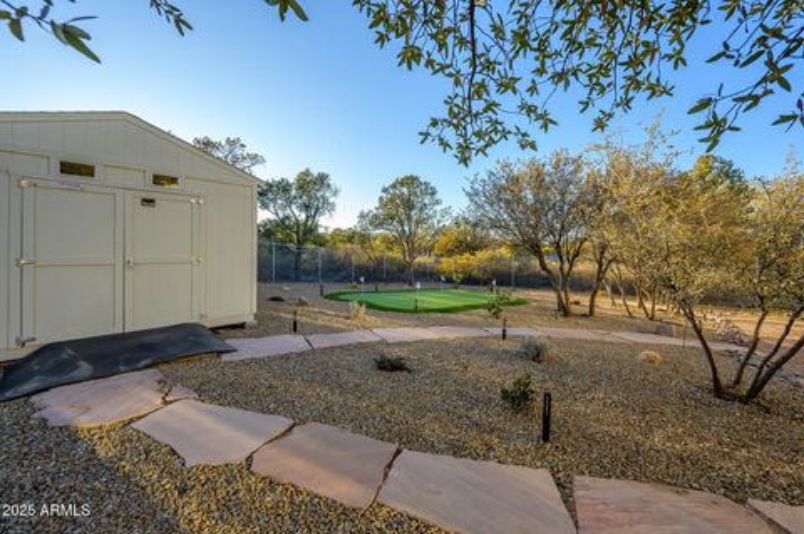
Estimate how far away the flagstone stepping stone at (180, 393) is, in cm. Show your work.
Edges: (163, 397), (197, 393)
Real size ~ 29.8 cm
Apparent size = sqrt((197 - 163)**2 + (397 - 393)**2) = 34 px
Focal length ~ 350 px
Depth = focal length * real size / apparent size = 350 * 29.8 / 34 = 306.8 cm
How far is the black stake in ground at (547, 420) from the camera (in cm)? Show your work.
Edges: (547, 391), (545, 443)
Real size ~ 38.7 cm
Apparent size = sqrt((547 - 545)**2 + (443 - 391)**2) = 52 px
Depth = focal length * real size / apparent size = 350 * 38.7 / 52 = 260.5 cm
